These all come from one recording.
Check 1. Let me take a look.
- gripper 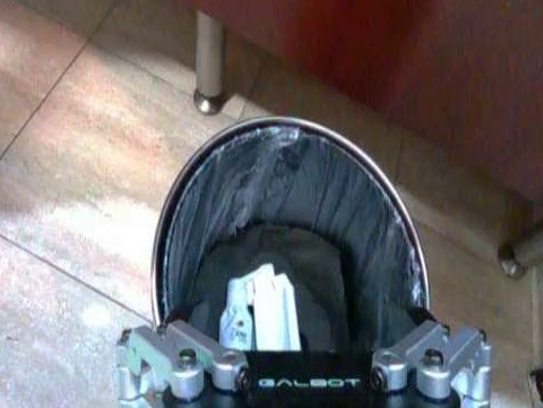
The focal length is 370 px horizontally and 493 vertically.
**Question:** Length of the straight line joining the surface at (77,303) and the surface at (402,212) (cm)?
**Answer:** roughly 43.2 cm

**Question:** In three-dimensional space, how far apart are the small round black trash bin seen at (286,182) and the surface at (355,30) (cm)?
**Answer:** roughly 15.5 cm

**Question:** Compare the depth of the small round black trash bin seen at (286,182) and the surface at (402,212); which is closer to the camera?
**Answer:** the surface at (402,212)

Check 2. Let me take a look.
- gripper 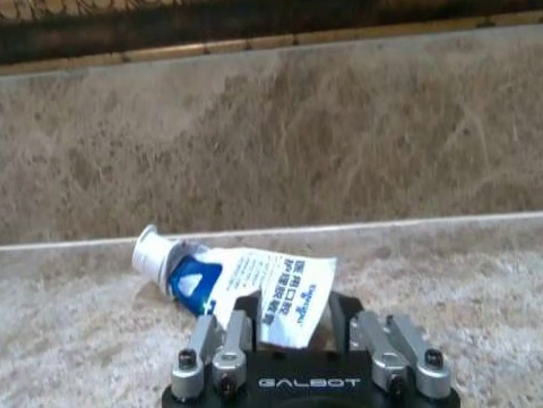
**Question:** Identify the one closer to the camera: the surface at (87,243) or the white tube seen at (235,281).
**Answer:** the white tube seen at (235,281)

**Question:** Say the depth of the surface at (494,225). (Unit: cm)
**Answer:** roughly 31.4 cm

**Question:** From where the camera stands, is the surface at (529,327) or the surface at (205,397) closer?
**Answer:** the surface at (205,397)

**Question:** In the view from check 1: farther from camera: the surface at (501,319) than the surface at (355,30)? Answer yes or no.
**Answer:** yes

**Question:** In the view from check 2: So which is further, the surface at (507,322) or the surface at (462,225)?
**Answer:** the surface at (462,225)

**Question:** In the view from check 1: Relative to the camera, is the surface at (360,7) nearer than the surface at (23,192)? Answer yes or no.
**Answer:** yes

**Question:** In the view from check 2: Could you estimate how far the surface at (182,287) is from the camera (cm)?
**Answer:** roughly 26.0 cm

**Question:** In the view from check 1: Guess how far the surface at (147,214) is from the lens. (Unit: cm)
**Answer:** roughly 57.1 cm

